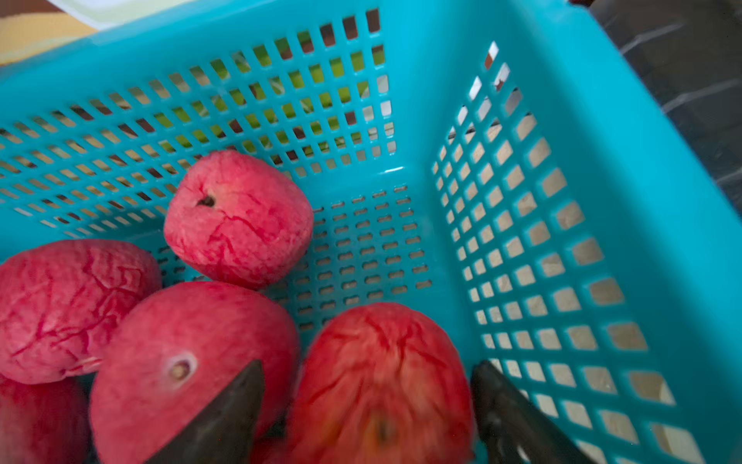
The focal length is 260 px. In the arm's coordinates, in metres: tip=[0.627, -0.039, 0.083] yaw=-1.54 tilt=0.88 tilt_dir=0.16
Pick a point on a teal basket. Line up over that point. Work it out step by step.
Teal basket: at (429, 166)
Where the gripper would land: (369, 376)
Gap right in the picture ≈ 0.033 m
Gap up in the picture ≈ 0.108 m
Picture right, in the arm's axes = (cos(yaw), sin(yaw)) = (cos(-1.54), sin(-1.54)) = (0.031, -1.000)
Picture up, in the arm's axes = (-sin(yaw), cos(yaw)) = (1.000, 0.031)
Move = gap right × picture right + gap up × picture up = 0.033 × (0.031, -1.000) + 0.108 × (1.000, 0.031) = (0.109, -0.030) m
Goal = tip + move = (0.627, -0.039) + (0.109, -0.030) = (0.736, -0.069) m
Length of the move = √(0.109² + (-0.030)²) = 0.113 m
Already lined up (within 0.02 m)? 0.113 ≥ 0.02, so no
